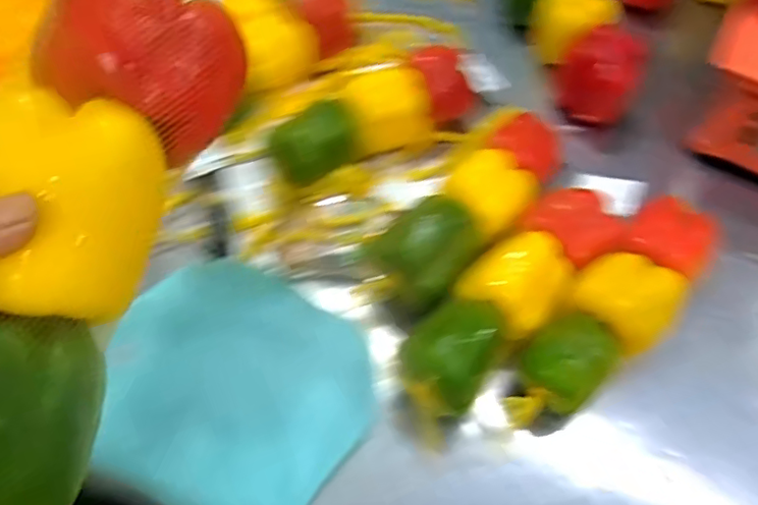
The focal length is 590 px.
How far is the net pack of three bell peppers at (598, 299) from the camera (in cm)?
56.8
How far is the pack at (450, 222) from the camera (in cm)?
61.7
